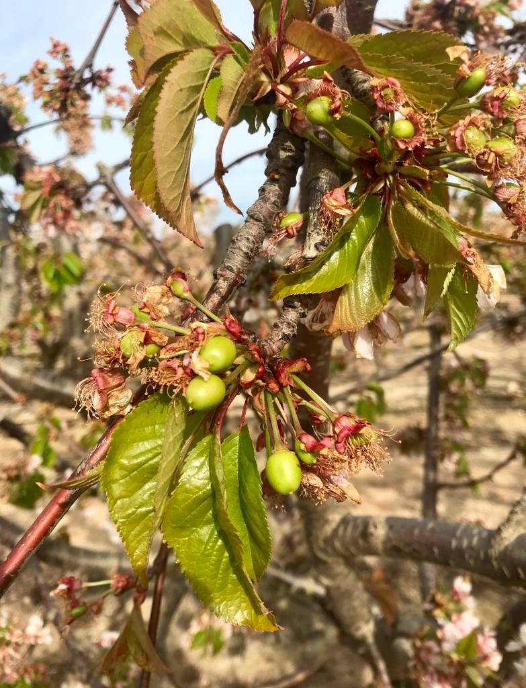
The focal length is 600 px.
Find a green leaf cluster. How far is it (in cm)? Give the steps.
Position in the image: (192, 505)
Opposite edges: (134, 410), (268, 629)
Span in the image = sqrt((268 - 134)^2 + (629 - 410)^2) = 257 px
Actual span ≈ 6.7 cm
Distance = focal length * actual span / span in the image = 600 * 6.7 / 257 = 15.6 cm
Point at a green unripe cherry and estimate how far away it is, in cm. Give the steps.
Position in the image: (283, 471)
Opposite edges: (280, 449), (287, 494)
Span in the image = sqrt((287 - 280)^2 + (494 - 449)^2) = 46 px
Actual span ≈ 1.2 cm
Distance = focal length * actual span / span in the image = 600 * 1.2 / 46 = 15.7 cm
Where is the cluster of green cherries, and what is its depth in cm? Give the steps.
Position in the image: (406, 126)
Opposite edges: (308, 114), (520, 102)
Span in the image = sqrt((520 - 308)^2 + (114 - 102)^2) = 212 px
Actual span ≈ 5.8 cm
Distance = focal length * actual span / span in the image = 600 * 5.8 / 212 = 16.4 cm
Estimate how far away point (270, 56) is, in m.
0.17
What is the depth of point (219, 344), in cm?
15.6
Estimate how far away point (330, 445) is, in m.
0.17
